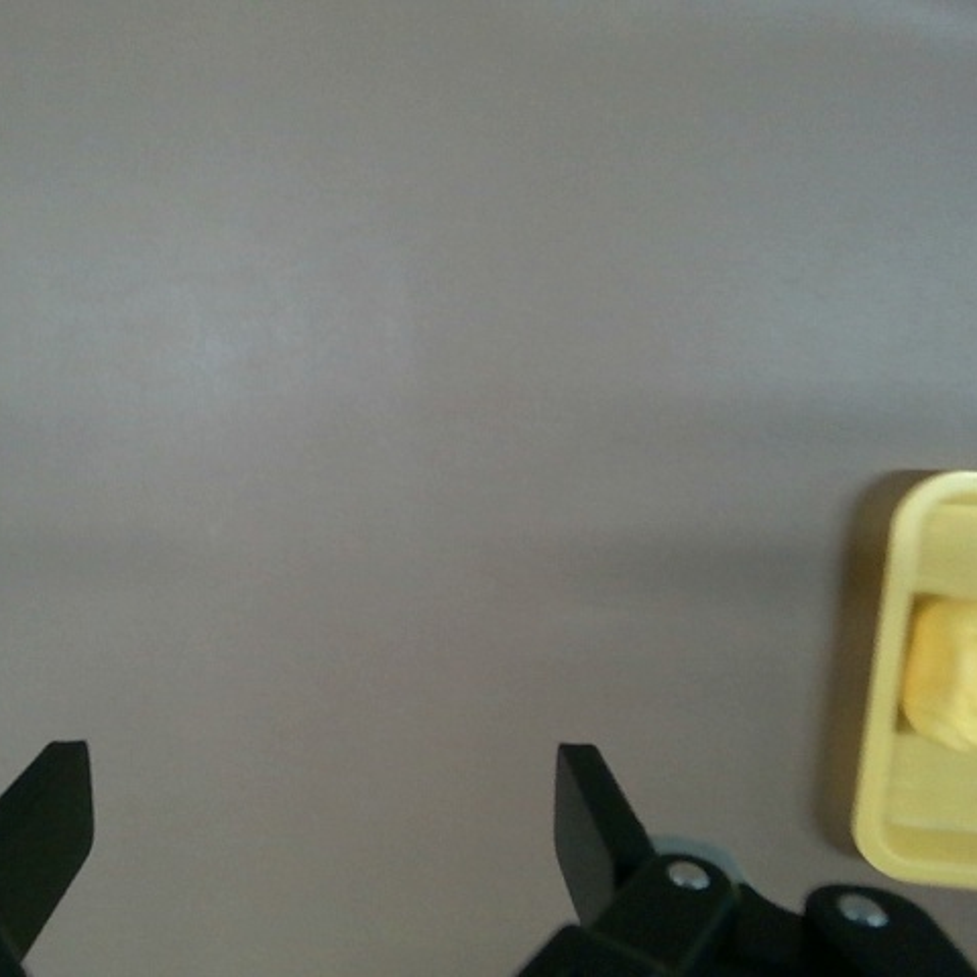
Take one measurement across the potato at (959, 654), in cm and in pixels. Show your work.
Physical size ~ 8.9 cm
Opposite edges: (959, 601), (959, 750)
Size in the image = 750 - 601 = 149 px
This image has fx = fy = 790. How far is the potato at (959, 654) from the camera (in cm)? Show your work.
Distance = focal length * physical size / size in the image = 790 * 8.9 / 149 = 47.2 cm
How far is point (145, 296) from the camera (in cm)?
54.6
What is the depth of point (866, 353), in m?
0.47
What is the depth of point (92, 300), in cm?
55.3
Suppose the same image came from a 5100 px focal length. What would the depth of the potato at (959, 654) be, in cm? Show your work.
Distance = focal length * physical size / size in the image = 5100 * 8.9 / 149 = 304.6 cm
